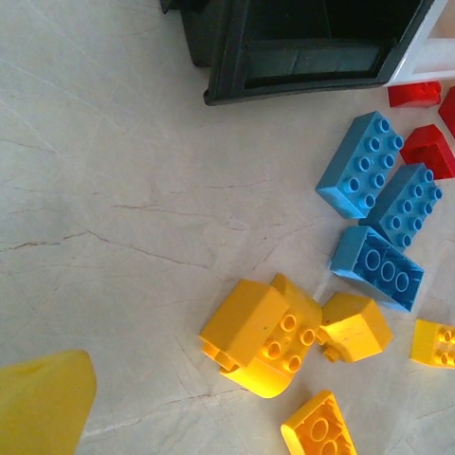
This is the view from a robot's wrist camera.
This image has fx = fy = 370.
**If the blue lego at pixel (351, 184) were nudged slightly leftward in the image, would it get farther sideways from the yellow lego at pixel (442, 345)?**
Yes

**If the arm must stay on the far side of the blue lego at pixel (351, 184) from the yellow lego at pixel (442, 345), which side of the blue lego at pixel (351, 184) should it be on, right or left?**
Left

